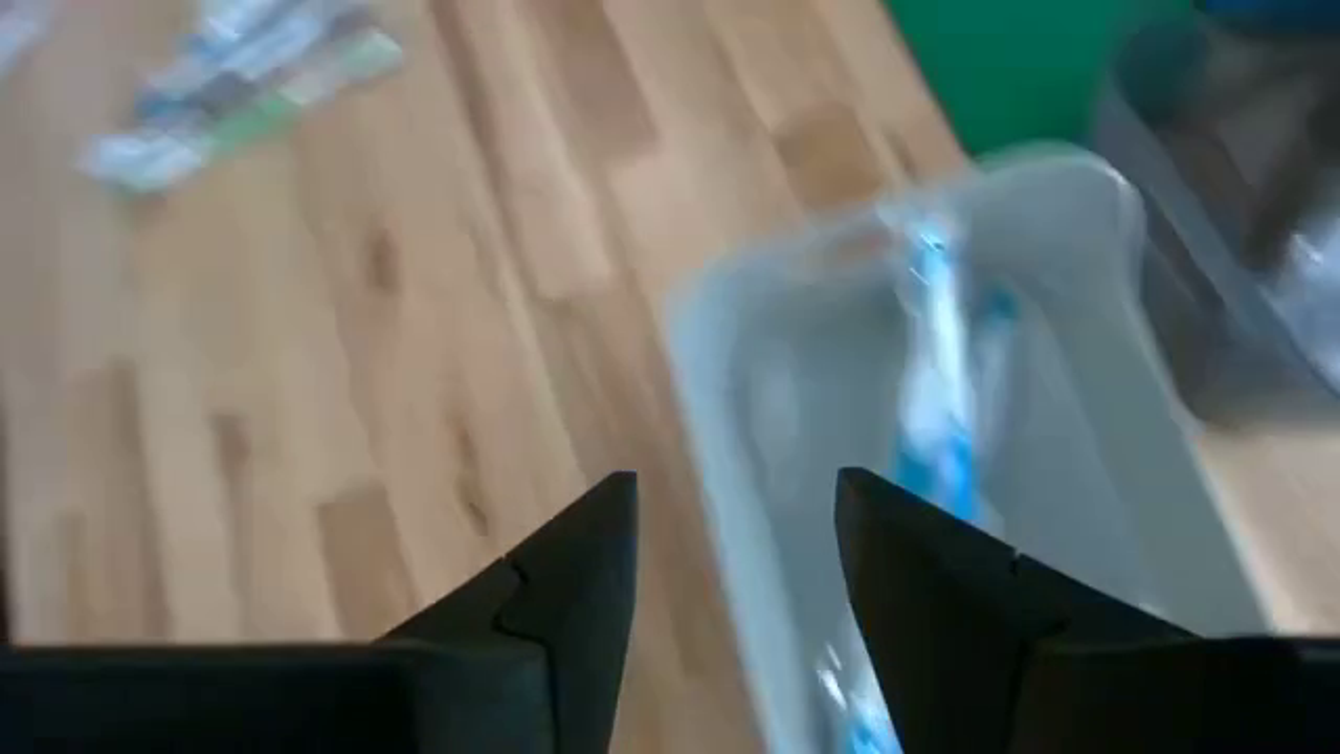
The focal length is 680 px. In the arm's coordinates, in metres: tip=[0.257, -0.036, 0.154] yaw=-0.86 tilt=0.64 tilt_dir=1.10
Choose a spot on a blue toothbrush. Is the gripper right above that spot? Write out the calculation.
Blue toothbrush: at (934, 398)
Going straight down, the gripper lands at: (824, 515)
Gap right in the picture ≈ 0.041 m
Gap up in the picture ≈ 0.039 m
Picture right, in the arm's axes = (cos(yaw), sin(yaw)) = (cos(-0.86), sin(-0.86)) = (0.652, -0.758)
Picture up, in the arm's axes = (-sin(yaw), cos(yaw)) = (0.758, 0.652)
Move = gap right * picture right + gap up * picture up = 0.041 * (0.652, -0.758) + 0.039 * (0.758, 0.652) = (0.056, -0.006) m
Goal = tip + move = (0.257, -0.036) + (0.056, -0.006) = (0.313, -0.042) m
Distance to move = sqrt(0.056^2 + (-0.006)^2) = 0.056 m
Lined up (within 0.02 m)? 0.056 >= 0.02, so no
